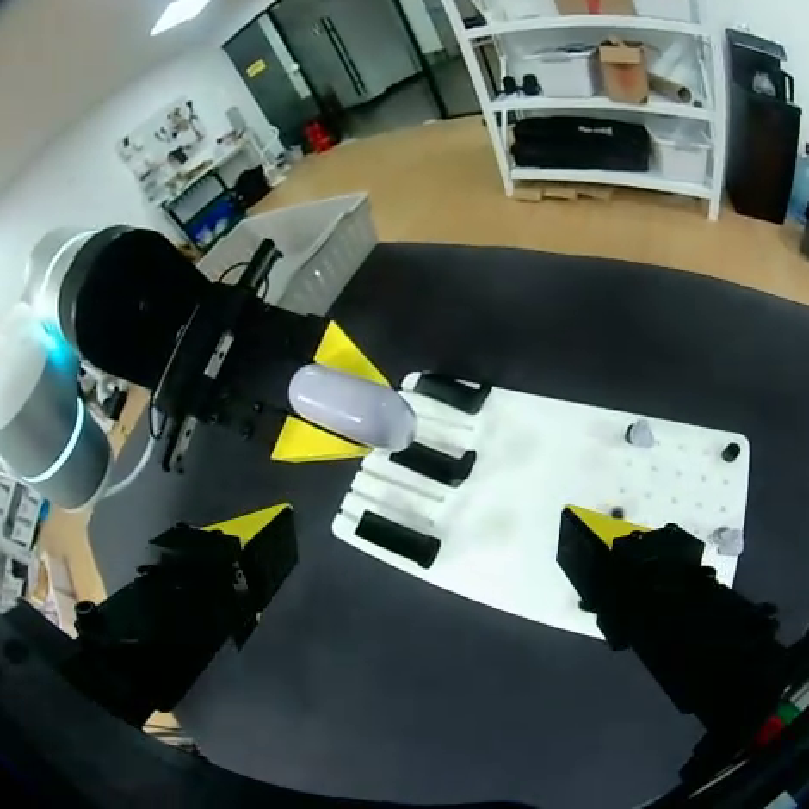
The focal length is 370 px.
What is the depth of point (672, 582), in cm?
5.3
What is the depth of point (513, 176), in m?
1.750
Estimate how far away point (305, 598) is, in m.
0.243
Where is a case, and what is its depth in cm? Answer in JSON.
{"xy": [353, 405], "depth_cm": 12.8}
